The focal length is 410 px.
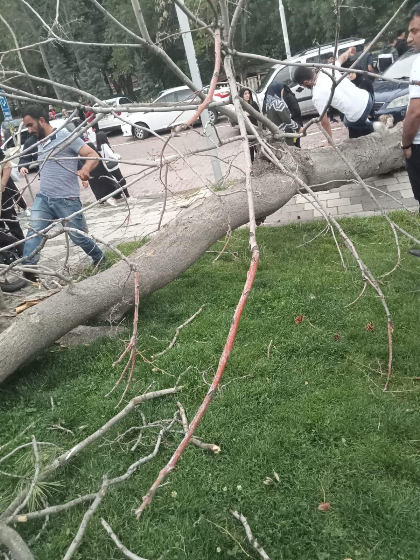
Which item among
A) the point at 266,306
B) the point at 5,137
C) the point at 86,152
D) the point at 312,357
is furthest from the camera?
the point at 5,137

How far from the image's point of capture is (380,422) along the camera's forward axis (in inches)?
95.7

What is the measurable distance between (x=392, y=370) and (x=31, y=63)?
30797mm

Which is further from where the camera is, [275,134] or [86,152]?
[86,152]

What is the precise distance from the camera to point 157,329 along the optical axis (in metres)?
3.72

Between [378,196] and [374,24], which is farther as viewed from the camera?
[374,24]

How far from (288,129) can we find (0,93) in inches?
169

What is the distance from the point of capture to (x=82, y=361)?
352cm

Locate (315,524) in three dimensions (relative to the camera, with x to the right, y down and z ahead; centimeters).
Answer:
(51, 119, 200)

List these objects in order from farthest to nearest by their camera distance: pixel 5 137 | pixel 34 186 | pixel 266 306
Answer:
pixel 5 137
pixel 34 186
pixel 266 306

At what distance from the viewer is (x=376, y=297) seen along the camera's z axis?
3.48m

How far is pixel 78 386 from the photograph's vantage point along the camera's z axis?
3.21 m

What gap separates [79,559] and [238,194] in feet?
11.6

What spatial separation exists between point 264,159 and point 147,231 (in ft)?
8.73

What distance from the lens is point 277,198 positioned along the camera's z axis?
447 centimetres

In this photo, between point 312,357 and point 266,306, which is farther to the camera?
point 266,306

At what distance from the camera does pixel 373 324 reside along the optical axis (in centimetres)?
319

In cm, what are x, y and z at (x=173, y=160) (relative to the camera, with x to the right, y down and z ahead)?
(-23, -76, 263)

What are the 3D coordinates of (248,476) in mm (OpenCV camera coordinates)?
(213, 1087, 2281)

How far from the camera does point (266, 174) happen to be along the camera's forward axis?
4.61 m

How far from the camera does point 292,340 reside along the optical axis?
3.23 metres

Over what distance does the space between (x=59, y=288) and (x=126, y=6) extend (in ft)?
74.7

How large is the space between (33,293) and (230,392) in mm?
3107
